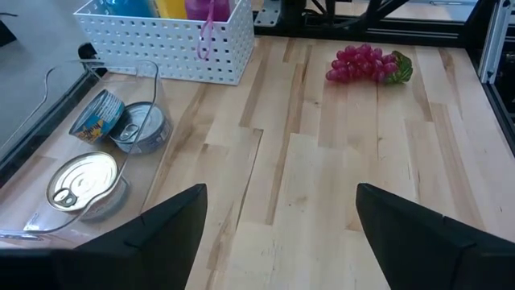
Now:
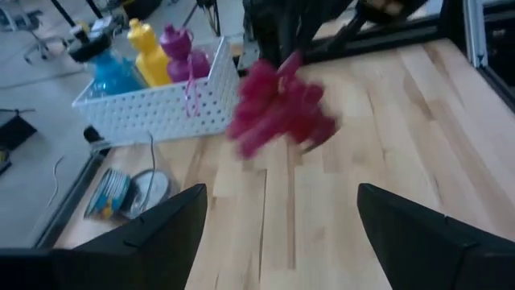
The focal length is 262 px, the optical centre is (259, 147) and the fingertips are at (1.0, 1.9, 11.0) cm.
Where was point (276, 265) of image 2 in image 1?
[254, 218]
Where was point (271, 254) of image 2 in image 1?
[251, 207]
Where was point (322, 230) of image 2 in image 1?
[305, 196]
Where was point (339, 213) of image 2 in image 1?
[324, 185]
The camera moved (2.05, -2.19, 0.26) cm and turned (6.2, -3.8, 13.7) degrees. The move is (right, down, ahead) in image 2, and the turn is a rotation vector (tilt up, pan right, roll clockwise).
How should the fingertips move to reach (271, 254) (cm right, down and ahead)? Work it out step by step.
Match in image 1: (251, 207)
Lens distortion: small
Without the rotation = (251, 207) rotated by (-6.2, 3.8, -13.7) degrees = (287, 236)
Disparity in y = 236 - 254 = -18 px
Pixels from centre = 236 - 147 = 89 px
Depth = (focal length * move down - pixels from centre * move ahead) / disparity = (262 * (-2.19) - 89 * 0.26) / (-18) = (-573.78 - 23.14) / (-18) = -596.92 / (-18) = 33.2 cm
Right of the camera = (x - centre x) * depth / focal length = (271 - 259) * 33.2 / 262 = 1.5 cm
Down from the camera = (y - centre y) * depth / focal length = (254 - 147) * 33.2 / 262 = 13.6 cm
From the fingertips = (right, down, depth) - fingertips = (1.5, 13.6, 33.2) - (1.0, 1.9, 11.0) = (0.5, 11.7, 22.2) cm
If I closed now, would that point be between the fingertips? no
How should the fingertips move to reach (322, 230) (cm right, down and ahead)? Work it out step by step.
Match in image 1: (305, 196)
Lens distortion: small
Without the rotation = (305, 196) rotated by (-6.2, 3.8, -13.7) degrees = (339, 212)
Disparity in y = 212 - 230 = -18 px
Pixels from centre = 212 - 147 = 65 px
Depth = (focal length * move down - pixels from centre * move ahead) / disparity = (262 * (-2.19) - 65 * 0.26) / (-18) = (-573.78 - 16.9) / (-18) = -590.68 / (-18) = 32.8 cm
Right of the camera = (x - centre x) * depth / focal length = (322 - 259) * 32.8 / 262 = 7.9 cm
Down from the camera = (y - centre y) * depth / focal length = (230 - 147) * 32.8 / 262 = 10.4 cm
From the fingertips = (right, down, depth) - fingertips = (7.9, 10.4, 32.8) - (1.0, 1.9, 11.0) = (6.9, 8.5, 21.8) cm
If I closed now, would that point be between the fingertips? no
